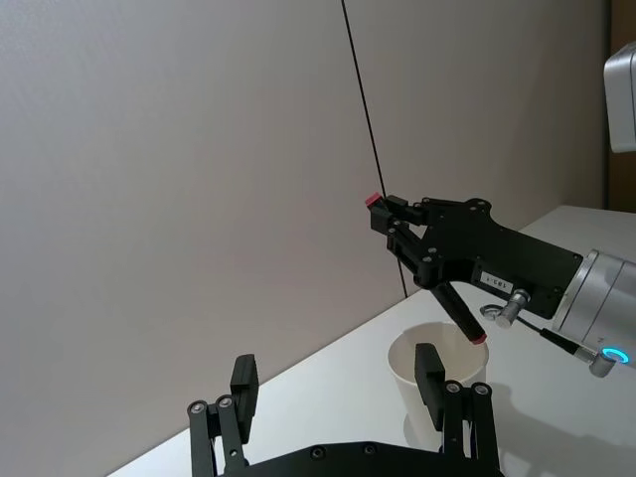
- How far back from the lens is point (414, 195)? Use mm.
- Approximately 610 millimetres.
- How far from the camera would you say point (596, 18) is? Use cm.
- It's roughly 72.2 centimetres from the lens.
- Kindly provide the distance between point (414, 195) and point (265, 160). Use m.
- About 0.251 metres.
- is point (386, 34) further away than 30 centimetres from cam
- Yes.
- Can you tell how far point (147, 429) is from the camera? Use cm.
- About 47.4 centimetres from the camera.
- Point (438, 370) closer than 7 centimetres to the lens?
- No.
